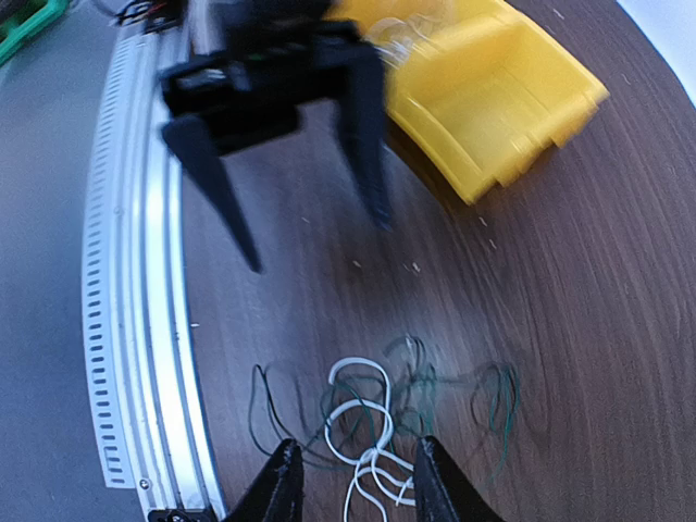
- Moving the yellow bin located at (x=486, y=91) toward the metal rail located at (x=150, y=430): up or down, as seen in the picture?
- down
- As the picture shows it, must the metal rail located at (x=150, y=430) be moved right or left so that it lines up with the unmoving gripper?
- right
- If the yellow bin located at (x=486, y=91) stays put, which way does the metal rail located at (x=150, y=430) go to reach it, right or left?
- right
